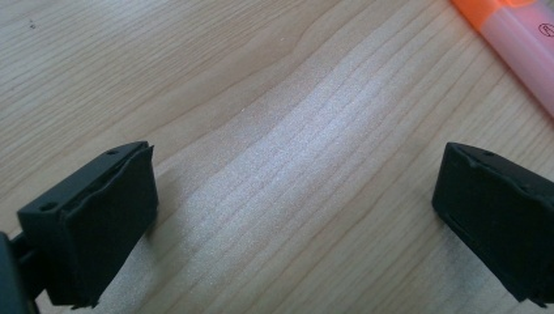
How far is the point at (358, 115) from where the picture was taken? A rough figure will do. ~4 inches
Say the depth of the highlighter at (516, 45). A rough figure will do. ~4 inches
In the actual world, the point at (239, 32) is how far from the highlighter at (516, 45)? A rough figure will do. ~4 inches
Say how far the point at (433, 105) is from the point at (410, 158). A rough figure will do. ~1 inch
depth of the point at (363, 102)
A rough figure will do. ~4 inches
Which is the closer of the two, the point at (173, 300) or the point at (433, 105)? the point at (173, 300)
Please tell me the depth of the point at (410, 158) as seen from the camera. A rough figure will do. ~4 inches
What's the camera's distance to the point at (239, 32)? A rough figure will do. ~5 inches
